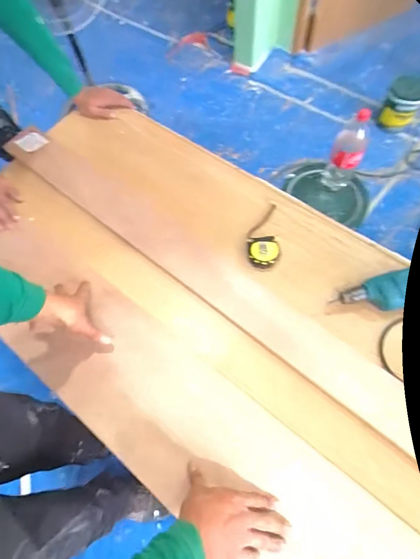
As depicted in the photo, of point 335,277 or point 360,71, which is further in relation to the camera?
point 360,71

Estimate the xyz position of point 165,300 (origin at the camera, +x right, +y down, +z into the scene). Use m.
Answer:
(-0.097, 0.046, 0.704)

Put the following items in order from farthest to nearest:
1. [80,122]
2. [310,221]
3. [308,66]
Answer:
[308,66]
[80,122]
[310,221]

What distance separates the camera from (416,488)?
53.5 cm

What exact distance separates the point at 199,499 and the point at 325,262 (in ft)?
1.712

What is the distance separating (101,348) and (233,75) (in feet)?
6.432

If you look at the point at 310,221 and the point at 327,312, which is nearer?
the point at 327,312

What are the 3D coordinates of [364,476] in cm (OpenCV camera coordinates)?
(26.3, 33.8, 54.9)

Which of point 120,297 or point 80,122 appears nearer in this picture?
point 120,297

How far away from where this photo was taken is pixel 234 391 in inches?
24.39

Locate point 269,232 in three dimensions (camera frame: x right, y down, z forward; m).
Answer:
(0.139, -0.110, 0.755)

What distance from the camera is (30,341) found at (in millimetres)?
674

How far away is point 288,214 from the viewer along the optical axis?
0.776 metres

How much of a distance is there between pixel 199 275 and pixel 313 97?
1665mm

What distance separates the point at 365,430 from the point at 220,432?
259 millimetres

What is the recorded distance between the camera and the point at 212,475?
21.85 inches

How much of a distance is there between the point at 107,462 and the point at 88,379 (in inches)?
24.84

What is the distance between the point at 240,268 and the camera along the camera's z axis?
714mm

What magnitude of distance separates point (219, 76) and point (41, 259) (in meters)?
1.765

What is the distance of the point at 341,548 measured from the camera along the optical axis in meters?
0.493

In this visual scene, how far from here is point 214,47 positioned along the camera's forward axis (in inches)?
79.41

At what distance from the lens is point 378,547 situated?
49.4cm

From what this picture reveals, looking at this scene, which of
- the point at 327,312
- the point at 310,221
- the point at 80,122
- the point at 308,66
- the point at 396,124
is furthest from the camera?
the point at 308,66
